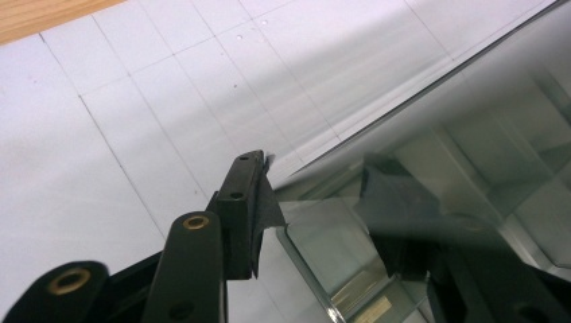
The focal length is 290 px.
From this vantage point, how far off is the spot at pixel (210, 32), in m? It's 0.198 meters away.
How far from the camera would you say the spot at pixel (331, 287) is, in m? Looks like 0.166 meters.
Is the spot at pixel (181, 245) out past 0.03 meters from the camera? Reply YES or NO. YES
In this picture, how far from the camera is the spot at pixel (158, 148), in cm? 17.1 centimeters, roughly.
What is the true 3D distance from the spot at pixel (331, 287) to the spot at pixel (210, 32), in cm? Best guess: 18.0 centimeters.
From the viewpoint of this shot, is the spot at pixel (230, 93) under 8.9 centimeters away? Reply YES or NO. NO
